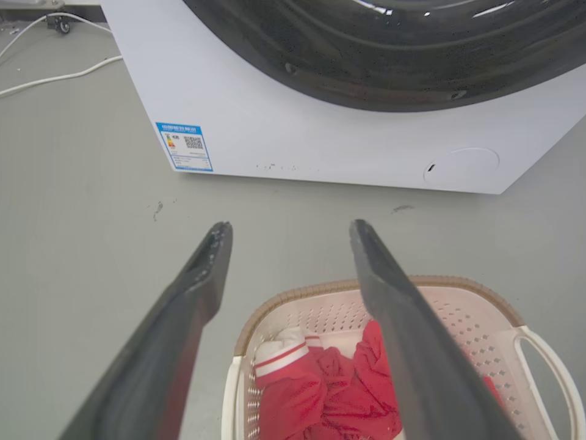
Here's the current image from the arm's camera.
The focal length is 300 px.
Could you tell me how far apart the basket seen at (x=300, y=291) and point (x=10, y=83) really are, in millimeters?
I get 987 mm.
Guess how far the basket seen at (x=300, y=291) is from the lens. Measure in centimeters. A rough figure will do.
Its depth is about 32 cm.
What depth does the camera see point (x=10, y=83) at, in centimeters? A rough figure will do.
It's about 76 cm away.
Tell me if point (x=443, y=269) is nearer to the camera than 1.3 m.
Yes.
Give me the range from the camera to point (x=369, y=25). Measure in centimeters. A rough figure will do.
I'd estimate 29 cm.
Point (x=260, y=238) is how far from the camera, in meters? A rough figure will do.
0.53 m, roughly.
